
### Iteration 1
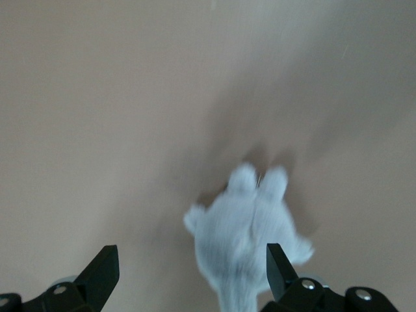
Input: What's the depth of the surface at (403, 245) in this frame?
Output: Looks like 9.3 inches.
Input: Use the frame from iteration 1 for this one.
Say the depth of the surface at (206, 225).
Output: Close to 9.3 inches.
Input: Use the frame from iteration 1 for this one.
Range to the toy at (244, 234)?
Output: Maybe 8.6 inches.

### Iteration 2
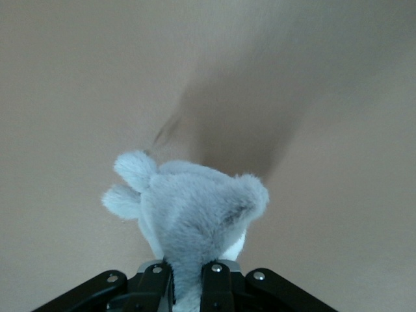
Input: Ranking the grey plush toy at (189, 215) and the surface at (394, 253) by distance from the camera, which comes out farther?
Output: Looks like the surface at (394, 253).
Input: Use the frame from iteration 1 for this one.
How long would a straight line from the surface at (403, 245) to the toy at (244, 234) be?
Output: Just about 6.1 inches.
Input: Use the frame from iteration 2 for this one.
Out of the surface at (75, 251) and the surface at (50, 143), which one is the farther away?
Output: Farther: the surface at (75, 251)
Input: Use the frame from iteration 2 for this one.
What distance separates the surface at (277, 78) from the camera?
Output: Roughly 7.9 inches.
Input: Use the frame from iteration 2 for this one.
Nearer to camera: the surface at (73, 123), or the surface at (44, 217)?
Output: I'd say the surface at (73, 123).
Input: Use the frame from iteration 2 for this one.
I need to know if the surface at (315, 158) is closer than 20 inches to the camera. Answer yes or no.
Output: yes
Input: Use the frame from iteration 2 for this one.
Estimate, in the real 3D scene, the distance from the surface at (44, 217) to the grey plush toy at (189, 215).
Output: My estimate is 8.5 inches.
